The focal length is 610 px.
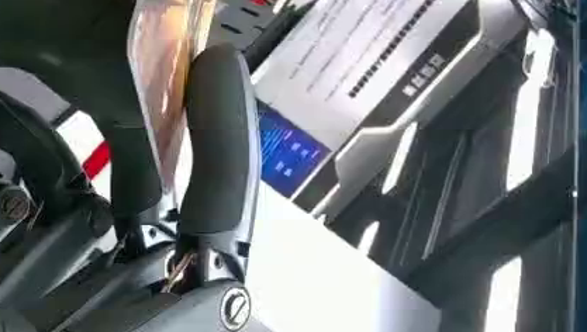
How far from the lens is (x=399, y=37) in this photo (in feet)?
20.854

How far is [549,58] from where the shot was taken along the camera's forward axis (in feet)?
15.802

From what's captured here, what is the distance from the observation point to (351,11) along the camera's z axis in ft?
20.931

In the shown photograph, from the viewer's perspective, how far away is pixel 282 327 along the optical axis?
11.863 feet

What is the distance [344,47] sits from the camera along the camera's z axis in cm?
631.1

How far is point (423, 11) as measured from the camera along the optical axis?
6.363m

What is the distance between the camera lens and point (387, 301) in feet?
13.104
